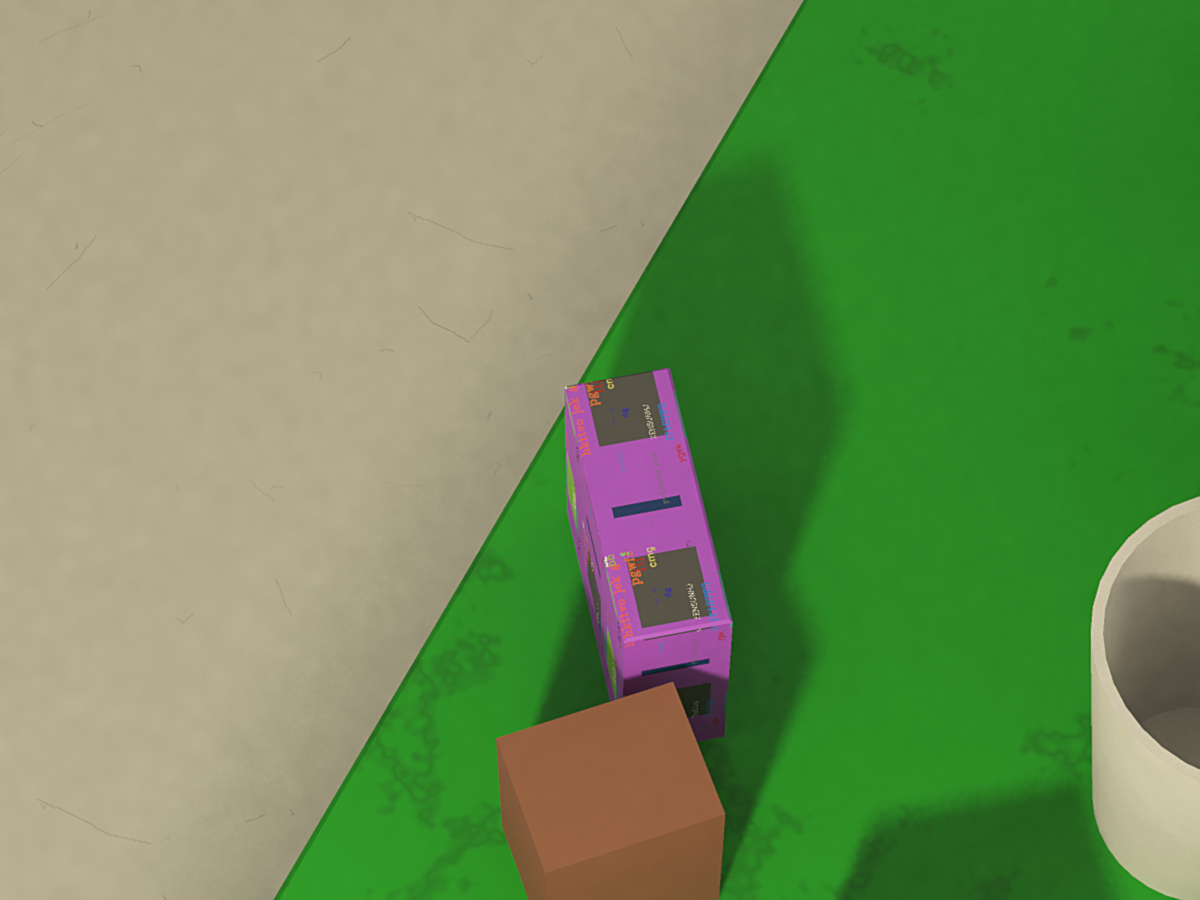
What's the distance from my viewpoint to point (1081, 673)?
From the viewpoint of this photo, point (1081, 673) is 994 millimeters away.
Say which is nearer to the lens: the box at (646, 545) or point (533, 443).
Looking at the box at (646, 545) and point (533, 443), the camera sits closer to the box at (646, 545).
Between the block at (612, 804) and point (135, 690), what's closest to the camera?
Comparing the block at (612, 804) with point (135, 690), the nearer to the camera is the block at (612, 804).
